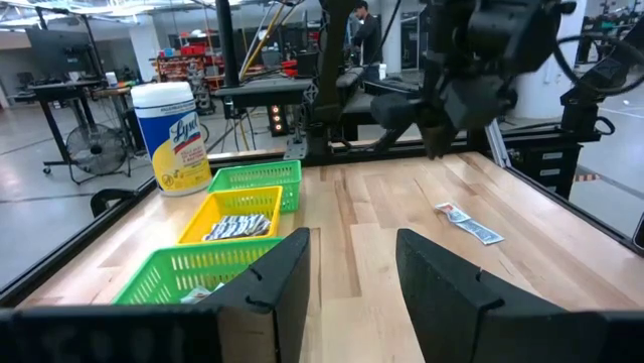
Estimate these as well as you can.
The fan at pixel (97, 150) width?
A) 55.0 cm
B) 28.0 cm
A) 55.0 cm
Next: the fan at pixel (97, 150) or the yellow bin at pixel (258, 201), which is closer to the camera?
A) the yellow bin
B) the fan
A) the yellow bin
Give the 3D distance separating the yellow bin at pixel (258, 201) and the green bin at pixel (280, 172).
A) 11.2 cm
B) 5.5 cm
A) 11.2 cm
Tell me the distance from the viewpoint to the green bin at pixel (280, 172).
A) 44.6 cm
B) 30.2 cm
C) 65.8 cm
D) 20.5 cm
C) 65.8 cm
